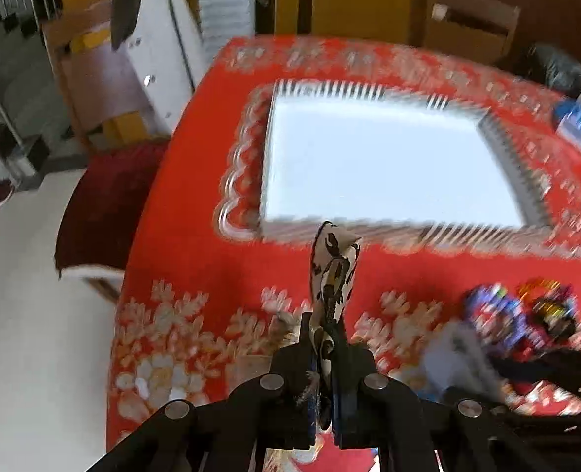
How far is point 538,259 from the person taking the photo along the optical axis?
270mm

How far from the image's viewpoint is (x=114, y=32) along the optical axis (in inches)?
22.07

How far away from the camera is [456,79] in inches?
19.28

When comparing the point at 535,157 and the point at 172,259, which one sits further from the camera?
the point at 535,157

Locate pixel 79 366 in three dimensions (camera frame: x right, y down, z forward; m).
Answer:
(-0.818, 0.474, 0.867)

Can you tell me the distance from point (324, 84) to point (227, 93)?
15.0 centimetres

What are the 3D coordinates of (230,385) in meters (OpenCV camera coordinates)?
(-0.049, 0.114, 0.211)

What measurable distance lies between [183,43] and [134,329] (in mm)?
756

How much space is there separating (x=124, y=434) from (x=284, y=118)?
39.1cm

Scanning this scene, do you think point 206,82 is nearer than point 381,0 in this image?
Yes

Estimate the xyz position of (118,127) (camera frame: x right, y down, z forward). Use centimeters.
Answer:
(-79.2, -49.6, 115.9)

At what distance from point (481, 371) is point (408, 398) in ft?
0.462

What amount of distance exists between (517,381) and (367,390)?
0.188 m

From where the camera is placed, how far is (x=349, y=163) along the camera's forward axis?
0.334 meters

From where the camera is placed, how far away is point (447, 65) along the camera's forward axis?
52.4 cm

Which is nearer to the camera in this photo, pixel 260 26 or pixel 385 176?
pixel 385 176

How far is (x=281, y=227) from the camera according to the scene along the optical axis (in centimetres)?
25.9

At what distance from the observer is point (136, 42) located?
2.056ft

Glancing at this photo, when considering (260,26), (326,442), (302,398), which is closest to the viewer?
(302,398)

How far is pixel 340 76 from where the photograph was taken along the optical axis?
453mm

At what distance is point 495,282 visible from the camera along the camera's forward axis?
10.07 inches

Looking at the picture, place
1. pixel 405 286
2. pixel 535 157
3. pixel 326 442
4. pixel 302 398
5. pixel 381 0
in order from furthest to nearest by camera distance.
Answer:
pixel 381 0 → pixel 535 157 → pixel 405 286 → pixel 326 442 → pixel 302 398

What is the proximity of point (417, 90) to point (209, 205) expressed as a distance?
0.391 metres
